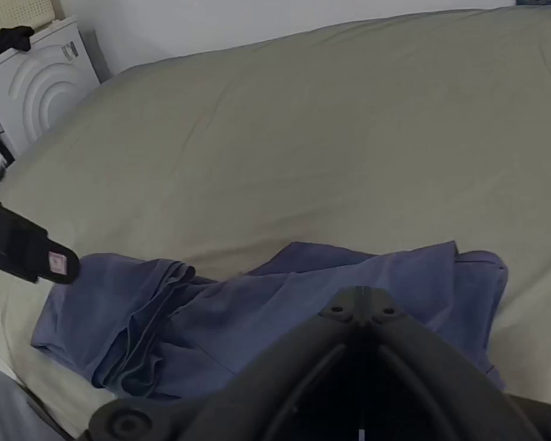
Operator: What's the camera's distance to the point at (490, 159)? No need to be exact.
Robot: Roughly 324 millimeters.
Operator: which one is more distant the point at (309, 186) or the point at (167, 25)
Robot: The point at (167, 25).
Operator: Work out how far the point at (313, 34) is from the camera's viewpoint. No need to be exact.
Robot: Roughly 922 millimeters.
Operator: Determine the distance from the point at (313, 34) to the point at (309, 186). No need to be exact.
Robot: Roughly 746 millimeters.
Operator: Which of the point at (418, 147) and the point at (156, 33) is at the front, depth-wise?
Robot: The point at (418, 147).
